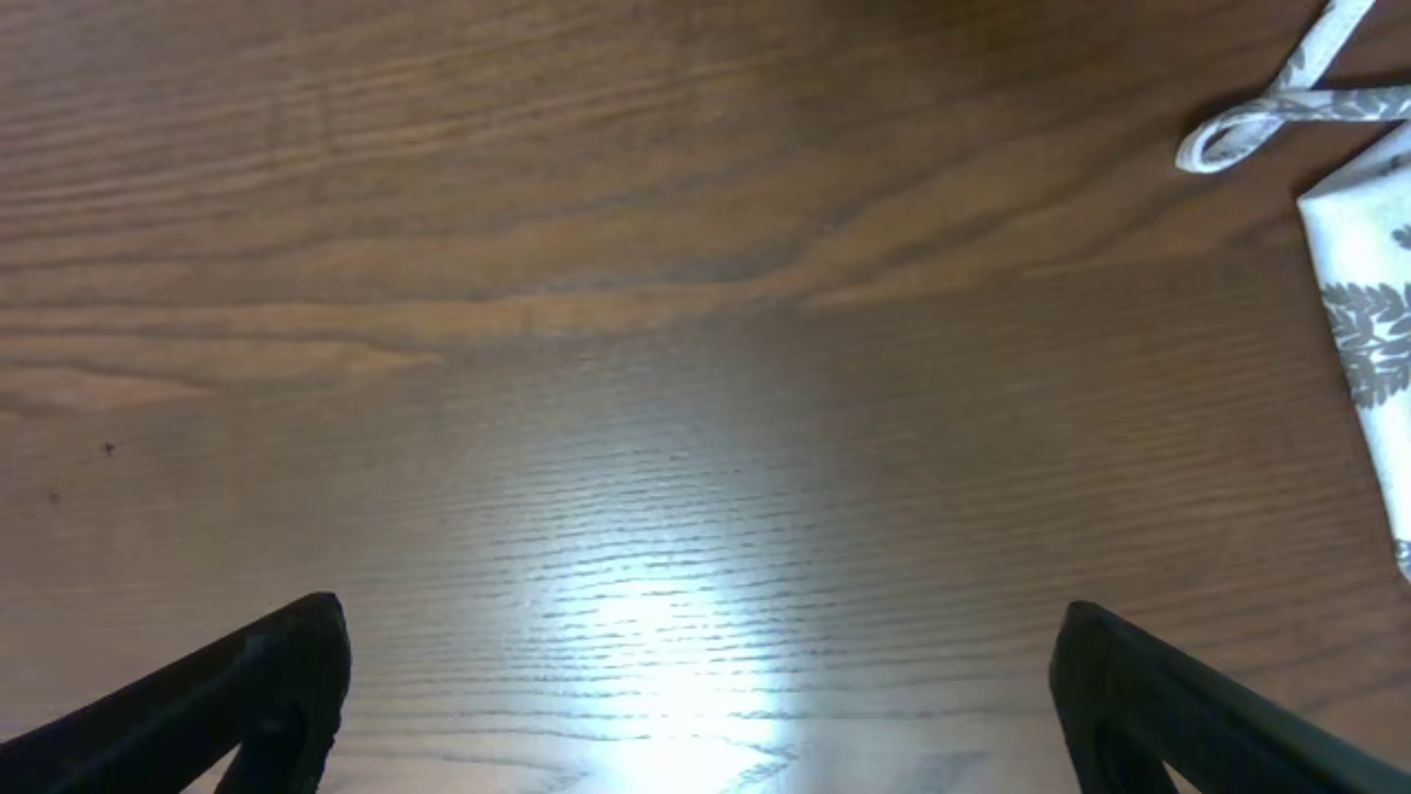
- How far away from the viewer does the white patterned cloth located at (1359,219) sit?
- ~8.8 in
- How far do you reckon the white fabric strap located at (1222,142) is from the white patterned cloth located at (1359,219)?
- ~1.9 in
